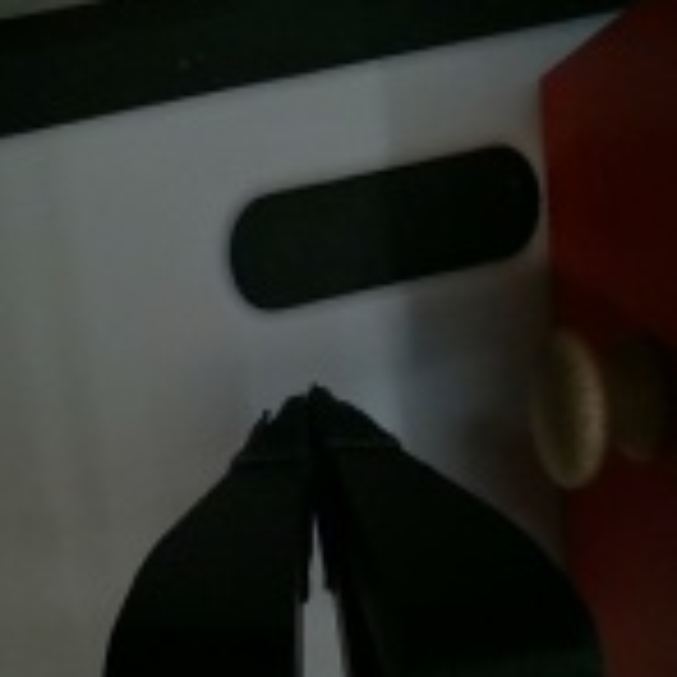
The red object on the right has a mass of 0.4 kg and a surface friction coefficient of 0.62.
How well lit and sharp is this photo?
The photo is dim and rather blurry.
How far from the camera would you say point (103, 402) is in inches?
7.4 inches
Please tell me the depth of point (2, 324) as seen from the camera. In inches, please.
7.2 inches
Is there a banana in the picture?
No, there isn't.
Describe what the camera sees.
Two dark gripper fingers point up from the bottom edge toward a pale, whitish surface with a dark, rounded slot in it. A red object with a small, round, light-coloured knob stands along the right side. A dark band crosses the top of the view.
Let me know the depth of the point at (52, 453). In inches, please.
7.3 inches
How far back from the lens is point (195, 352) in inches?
7.5 inches
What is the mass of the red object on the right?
The red object has a mass of 0.4 kg.
